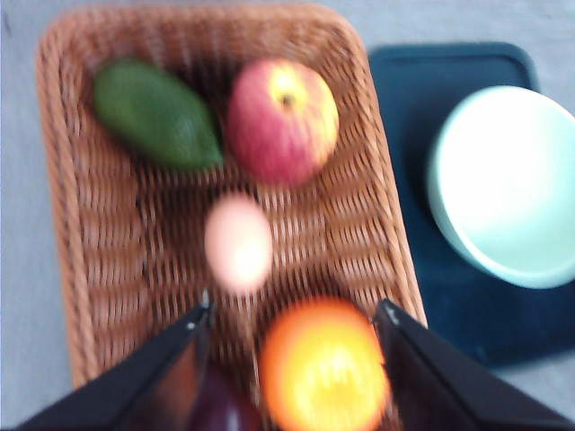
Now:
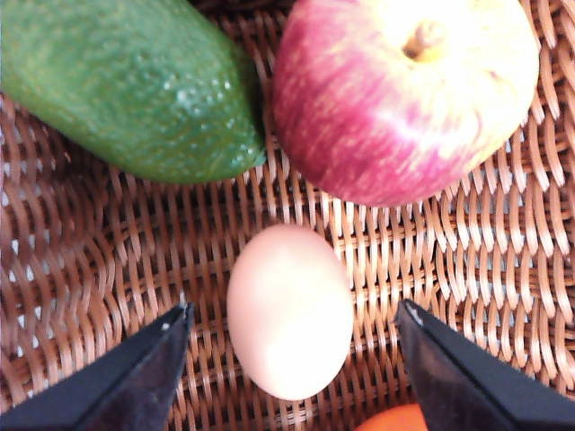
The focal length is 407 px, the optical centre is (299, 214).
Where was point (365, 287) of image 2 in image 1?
[285, 246]
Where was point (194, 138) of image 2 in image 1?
[190, 144]
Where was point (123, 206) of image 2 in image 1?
[144, 194]
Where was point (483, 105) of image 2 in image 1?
[311, 125]
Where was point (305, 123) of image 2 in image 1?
[239, 135]
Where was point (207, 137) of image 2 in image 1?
[197, 144]
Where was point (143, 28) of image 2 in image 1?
[170, 96]
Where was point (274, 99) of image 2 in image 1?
[226, 129]
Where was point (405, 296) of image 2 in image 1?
[309, 251]
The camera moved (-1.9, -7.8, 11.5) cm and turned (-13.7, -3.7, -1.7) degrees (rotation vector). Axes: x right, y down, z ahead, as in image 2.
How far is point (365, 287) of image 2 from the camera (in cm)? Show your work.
Same point in image 1: (285, 246)
Lens distortion: small
With the camera's turn undone = (285, 246) rotated by (13.7, 3.7, 1.7) degrees = (312, 148)
Parallax in y = 148 − 287 = -139 px
Pixels from centre = 148 − 214 = -66 px
Depth = (focal length × move down − pixels from centre × move ahead) / parallax = (407 × (-7.8) − (-66) × 11.5) / (-139) = (-3174.6 − (-759)) / (-139) = -2415.6 / (-139) = 17.4 cm
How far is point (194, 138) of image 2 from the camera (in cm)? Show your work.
Same point in image 1: (190, 144)
Lens distortion: small
With the camera's turn undone = (190, 144) rotated by (13.7, 3.7, 1.7) degrees = (215, 36)
Parallax in y = 36 − 138 = -102 px
Pixels from centre = 36 − 214 = -178 px
Depth = (focal length × move down − pixels from centre × move ahead) / parallax = (407 × (-7.8) − (-178) × 11.5) / (-102) = (-3174.6 − (-2047)) / (-102) = -1127.6 / (-102) = 11.1 cm
